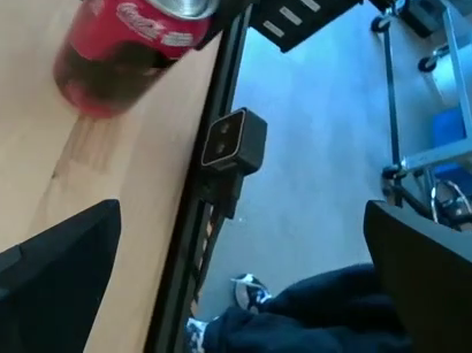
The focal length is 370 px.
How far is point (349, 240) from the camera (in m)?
1.676
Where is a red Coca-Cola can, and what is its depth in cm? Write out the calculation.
Location: (150, 4)
Edges: (84, 2), (184, 52)
Apparent span = √((184 - 84)² + (52 - 2)²) = 112 px
Physical span ≈ 5.9 cm
Distance = focal length × physical span / apparent span = 370 × 5.9 / 112 = 19.5 cm
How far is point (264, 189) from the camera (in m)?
1.460
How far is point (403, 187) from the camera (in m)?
2.066
